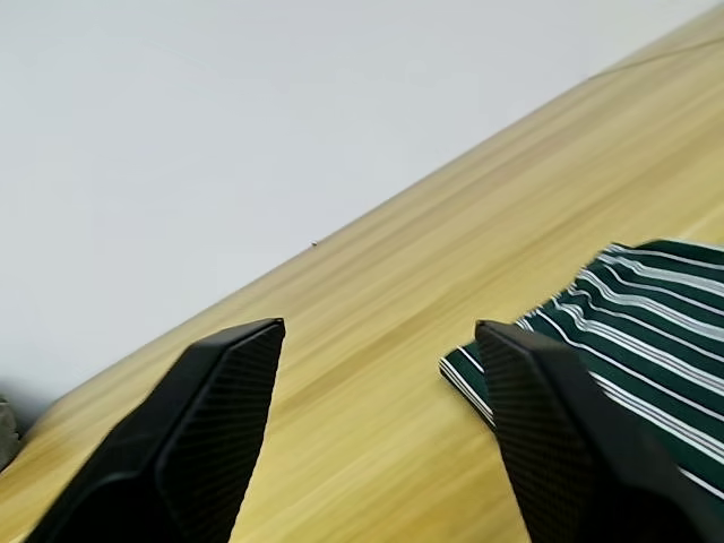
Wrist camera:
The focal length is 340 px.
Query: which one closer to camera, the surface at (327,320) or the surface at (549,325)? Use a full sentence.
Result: Looking at the surface at (327,320) and the surface at (549,325), what sits nearer the lens is the surface at (549,325).
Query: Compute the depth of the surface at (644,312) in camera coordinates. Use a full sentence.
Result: The depth of the surface at (644,312) is 0.237 m.
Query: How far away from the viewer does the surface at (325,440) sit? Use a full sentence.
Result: The surface at (325,440) has a depth from the camera of 0.293 m.
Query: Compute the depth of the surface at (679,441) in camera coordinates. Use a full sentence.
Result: In camera coordinates, the surface at (679,441) has a depth of 0.168 m.
